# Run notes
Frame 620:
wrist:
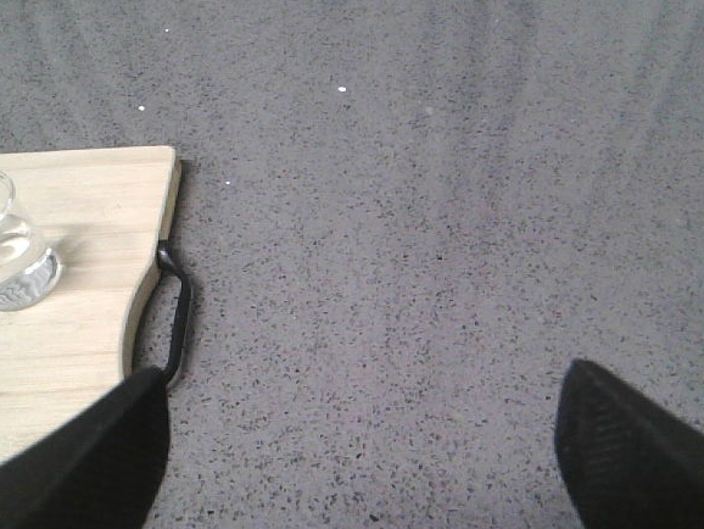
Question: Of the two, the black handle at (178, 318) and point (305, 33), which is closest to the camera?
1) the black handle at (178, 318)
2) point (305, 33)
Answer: 1) the black handle at (178, 318)

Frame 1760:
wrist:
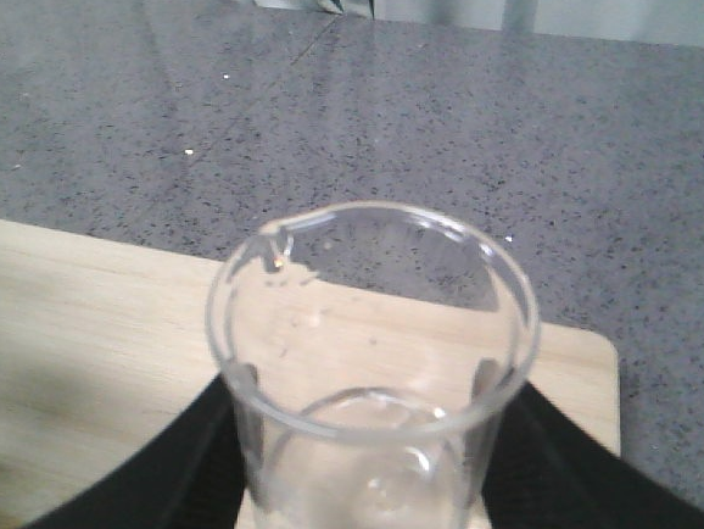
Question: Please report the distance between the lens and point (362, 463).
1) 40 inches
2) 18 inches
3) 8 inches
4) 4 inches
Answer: 4) 4 inches

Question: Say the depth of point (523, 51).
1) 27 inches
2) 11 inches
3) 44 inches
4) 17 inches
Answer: 4) 17 inches

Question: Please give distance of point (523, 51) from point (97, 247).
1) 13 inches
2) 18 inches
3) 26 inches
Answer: 1) 13 inches

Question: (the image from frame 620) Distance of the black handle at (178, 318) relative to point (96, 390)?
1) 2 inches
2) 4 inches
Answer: 1) 2 inches

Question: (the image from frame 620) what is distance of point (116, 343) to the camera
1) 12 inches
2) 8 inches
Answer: 1) 12 inches

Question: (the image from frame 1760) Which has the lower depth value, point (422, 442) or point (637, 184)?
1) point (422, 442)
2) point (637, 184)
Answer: 1) point (422, 442)

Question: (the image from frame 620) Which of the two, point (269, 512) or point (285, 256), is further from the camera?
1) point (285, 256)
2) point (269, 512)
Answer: 1) point (285, 256)

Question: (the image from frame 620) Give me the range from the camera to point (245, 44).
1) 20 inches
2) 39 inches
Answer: 1) 20 inches

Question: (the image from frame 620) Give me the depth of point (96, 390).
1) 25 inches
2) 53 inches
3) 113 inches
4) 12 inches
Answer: 4) 12 inches

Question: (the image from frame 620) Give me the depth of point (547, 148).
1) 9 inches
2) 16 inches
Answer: 2) 16 inches

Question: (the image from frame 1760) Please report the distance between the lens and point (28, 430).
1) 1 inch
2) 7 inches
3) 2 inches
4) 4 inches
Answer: 2) 7 inches

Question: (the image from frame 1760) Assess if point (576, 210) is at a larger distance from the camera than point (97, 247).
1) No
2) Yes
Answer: 2) Yes

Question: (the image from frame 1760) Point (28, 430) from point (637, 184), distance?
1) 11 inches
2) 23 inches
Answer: 1) 11 inches

